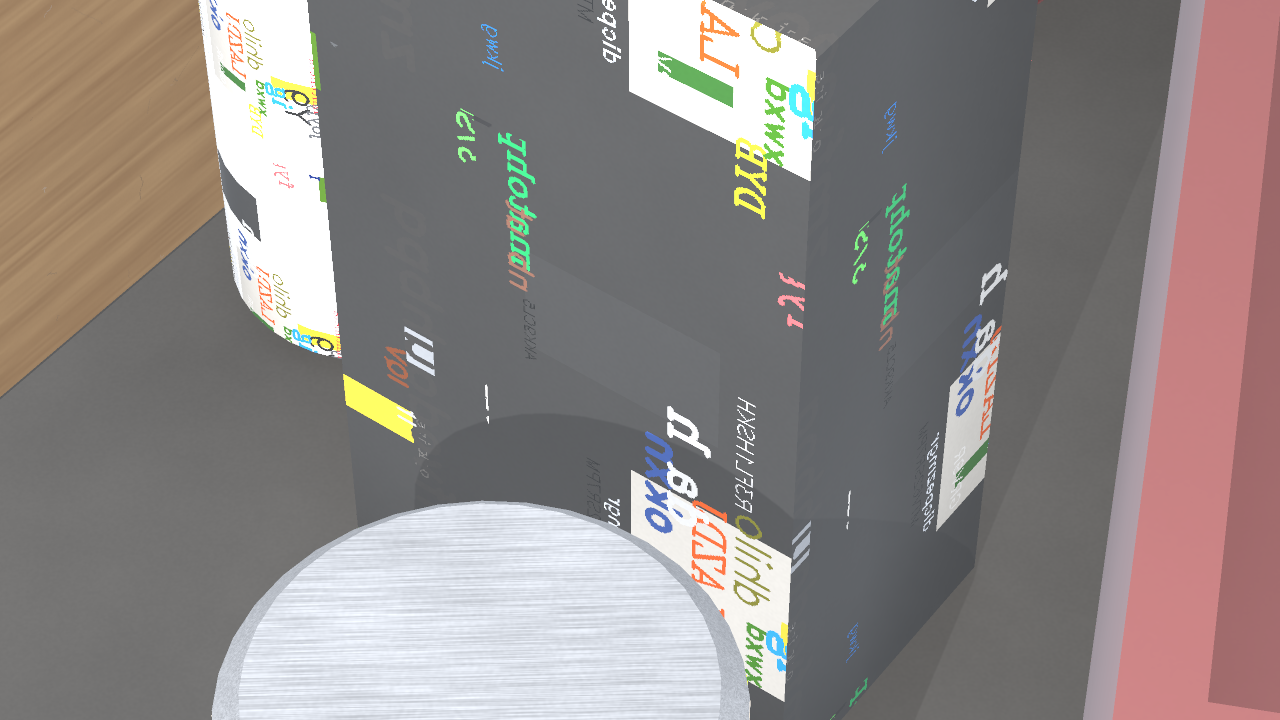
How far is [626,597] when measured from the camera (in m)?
0.466

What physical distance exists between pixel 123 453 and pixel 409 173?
0.126m

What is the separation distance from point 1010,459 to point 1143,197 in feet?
0.258

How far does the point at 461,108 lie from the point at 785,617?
100 mm

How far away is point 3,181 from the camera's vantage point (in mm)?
1199

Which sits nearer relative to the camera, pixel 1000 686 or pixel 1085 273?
pixel 1000 686

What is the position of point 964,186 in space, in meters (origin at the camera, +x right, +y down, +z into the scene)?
(0.051, -0.027, 0.521)

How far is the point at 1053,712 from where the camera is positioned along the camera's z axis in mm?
589

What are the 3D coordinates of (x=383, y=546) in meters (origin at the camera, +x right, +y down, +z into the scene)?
(-0.036, 0.026, 0.472)

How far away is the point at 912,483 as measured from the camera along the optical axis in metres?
0.563

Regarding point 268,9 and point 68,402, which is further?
point 68,402

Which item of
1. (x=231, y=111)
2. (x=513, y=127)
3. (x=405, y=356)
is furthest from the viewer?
(x=231, y=111)

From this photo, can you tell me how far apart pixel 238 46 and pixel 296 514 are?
90mm

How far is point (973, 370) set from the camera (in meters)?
0.563

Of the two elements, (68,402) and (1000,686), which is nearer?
(1000,686)

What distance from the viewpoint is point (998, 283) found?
55.4 centimetres

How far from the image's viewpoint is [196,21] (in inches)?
49.41

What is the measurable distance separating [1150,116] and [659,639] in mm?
273

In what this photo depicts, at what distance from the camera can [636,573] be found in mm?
469

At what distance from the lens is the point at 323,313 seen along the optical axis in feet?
2.074

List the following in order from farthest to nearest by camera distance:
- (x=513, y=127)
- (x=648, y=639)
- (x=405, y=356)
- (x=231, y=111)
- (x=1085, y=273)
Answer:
(x=1085, y=273) → (x=231, y=111) → (x=405, y=356) → (x=513, y=127) → (x=648, y=639)

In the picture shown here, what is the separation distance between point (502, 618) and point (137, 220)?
84.2cm

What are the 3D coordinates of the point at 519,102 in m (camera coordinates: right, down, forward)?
(-0.018, -0.039, 0.502)
